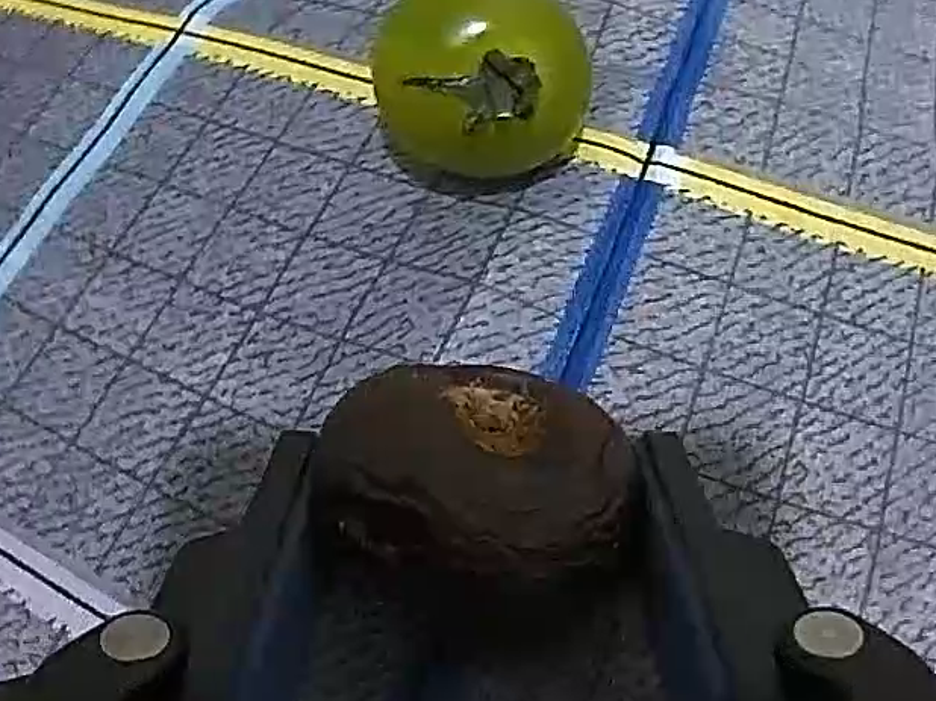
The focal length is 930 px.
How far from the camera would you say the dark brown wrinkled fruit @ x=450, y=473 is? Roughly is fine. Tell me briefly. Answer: Around 101 mm.
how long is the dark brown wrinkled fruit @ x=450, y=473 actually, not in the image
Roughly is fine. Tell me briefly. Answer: around 38 mm
